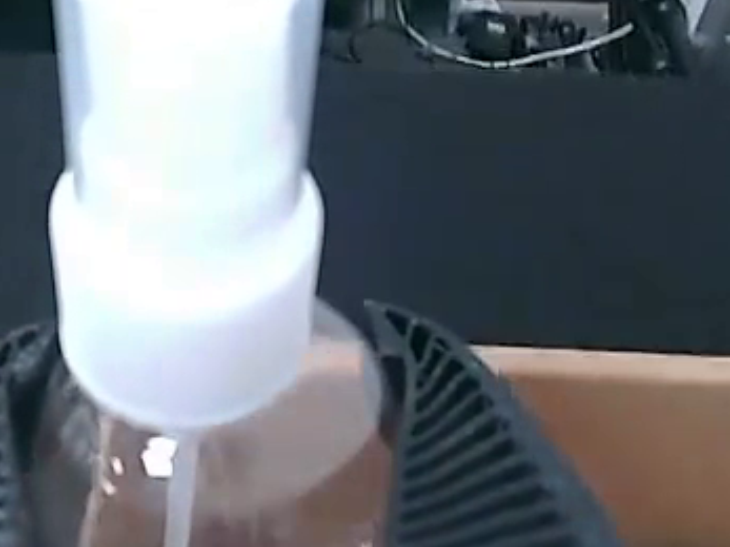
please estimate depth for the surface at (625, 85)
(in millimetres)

306 mm

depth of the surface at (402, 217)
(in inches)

10.3 in

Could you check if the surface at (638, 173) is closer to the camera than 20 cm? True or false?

false

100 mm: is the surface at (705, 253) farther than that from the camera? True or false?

true

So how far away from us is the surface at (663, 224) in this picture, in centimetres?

26.6 cm

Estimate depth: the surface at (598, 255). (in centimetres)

25.6 cm

